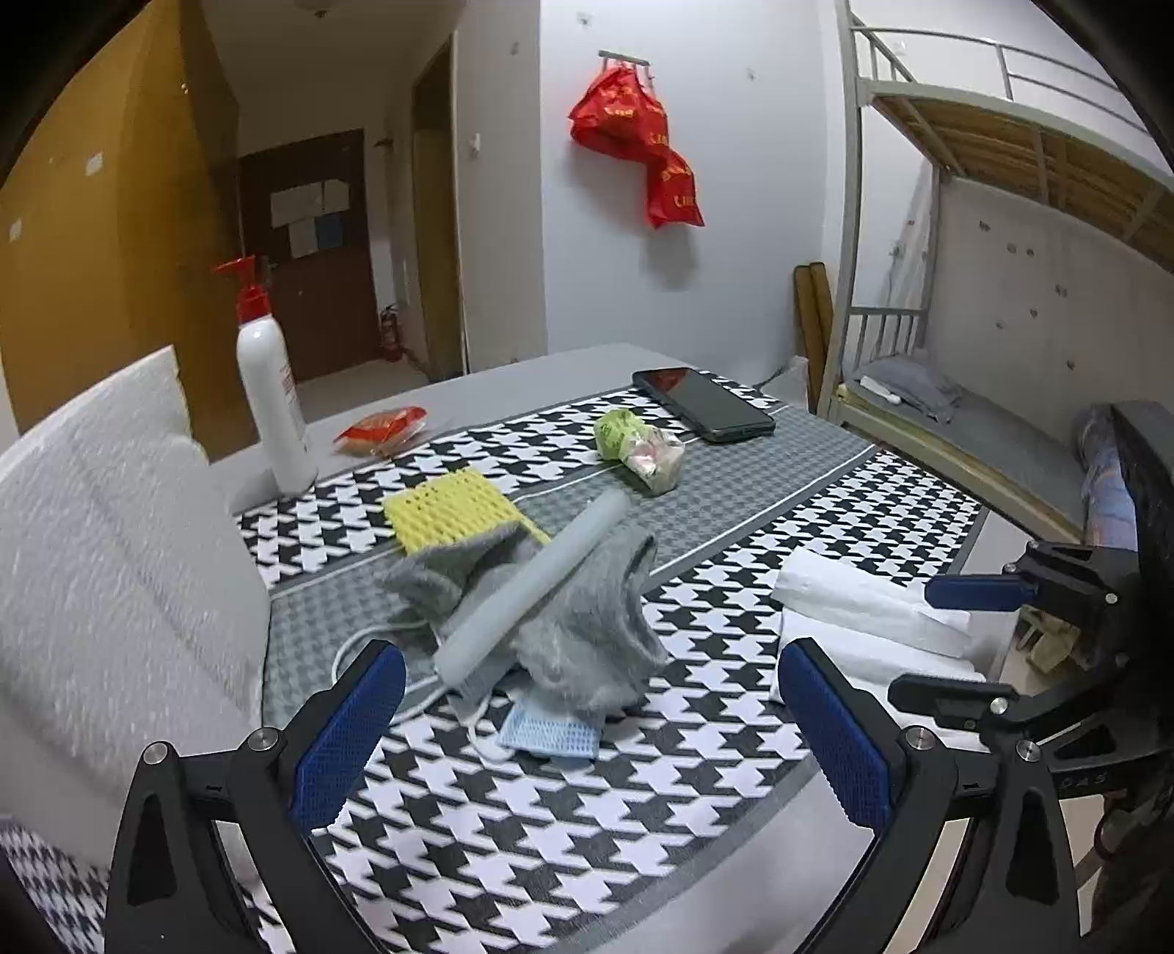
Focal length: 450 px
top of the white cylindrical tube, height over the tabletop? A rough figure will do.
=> 6 cm
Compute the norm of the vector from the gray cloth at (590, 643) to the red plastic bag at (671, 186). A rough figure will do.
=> 153 cm
